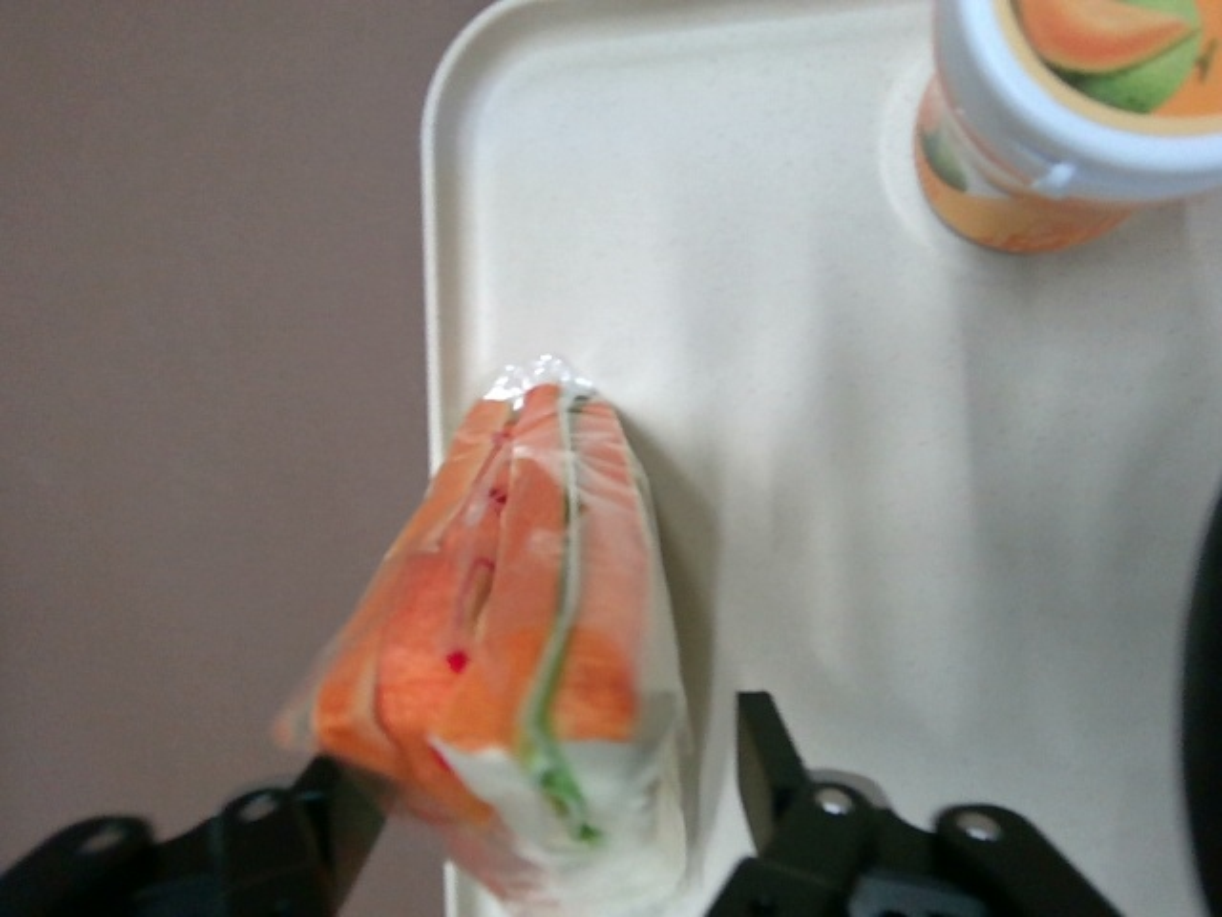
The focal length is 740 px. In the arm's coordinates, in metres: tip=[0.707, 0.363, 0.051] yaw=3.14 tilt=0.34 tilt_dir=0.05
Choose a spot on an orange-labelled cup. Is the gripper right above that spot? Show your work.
Orange-labelled cup: at (1062, 113)
Spot straight below the gripper: (573, 712)
Gap right in the image ~ 0.079 m
Gap up in the image ~ 0.102 m
Image right, in the arm's axes = (cos(yaw), sin(yaw)) = (cos(3.14), sin(3.14)) = (-1.000, 0.002)
Image up, in the arm's axes = (-sin(yaw), cos(yaw)) = (-0.002, -1.000)
Move = gap right * image right + gap up * image up = 0.079 * (-1.000, 0.002) + 0.102 * (-0.002, -1.000) = (-0.079, -0.102) m
Target = tip + move = (0.707, 0.363) + (-0.079, -0.102) = (0.628, 0.261) m
Distance to move = sqrt((-0.079)**2 + (-0.102)**2) = 0.129 m
Lined up (within 0.02 m)? 0.129 >= 0.02, so no
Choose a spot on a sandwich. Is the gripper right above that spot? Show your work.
Sandwich: at (533, 648)
Spot straight below the gripper: (573, 712)
Gap right in the image ~ 0.010 m, after correcting for the viewing angle (in raw pixels, the point is left of the landing spot)
Gap up in the image ~ 0.030 m
Image right, in the arm's axes = (cos(yaw), sin(yaw)) = (cos(3.14), sin(3.14)) = (-1.000, 0.002)
Image up, in the arm's axes = (-sin(yaw), cos(yaw)) = (-0.002, -1.000)
Move = gap right * image right + gap up * image up = 0.010 * (-1.000, 0.002) + 0.030 * (-0.002, -1.000) = (-0.010, -0.030) m
Target = tip + move = (0.707, 0.363) + (-0.010, -0.030) = (0.697, 0.333) m
Distance to move = sqrt((-0.010)**2 + (-0.030)**2) = 0.032 m
Lined up (within 0.02 m)? 0.032 >= 0.02, so no
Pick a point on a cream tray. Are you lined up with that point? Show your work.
Cream tray: at (802, 421)
Spot straight below the gripper: (573, 712)
Gap right in the image ~ 0.041 m
Gap up in the image ~ 0.057 m
Image right, in the arm's axes = (cos(yaw), sin(yaw)) = (cos(3.14), sin(3.14)) = (-1.000, 0.002)
Image up, in the arm's axes = (-sin(yaw), cos(yaw)) = (-0.002, -1.000)
Move = gap right * image right + gap up * image up = 0.041 * (-1.000, 0.002) + 0.057 * (-0.002, -1.000) = (-0.041, -0.057) m
Target = tip + move = (0.707, 0.363) + (-0.041, -0.057) = (0.666, 0.306) m
Distance to move = sqrt((-0.041)**2 + (-0.057)**2) = 0.070 m
Lined up (within 0.02 m)? 0.070 >= 0.02, so no
